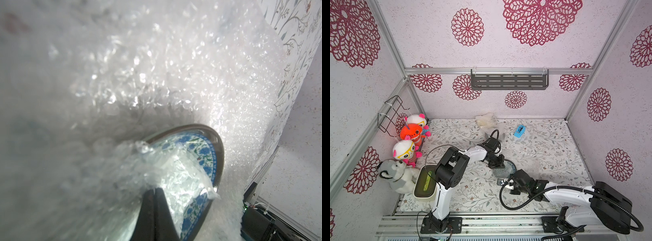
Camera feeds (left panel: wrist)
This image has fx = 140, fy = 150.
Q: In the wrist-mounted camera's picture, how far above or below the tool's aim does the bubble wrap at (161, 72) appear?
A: 0.076 m up
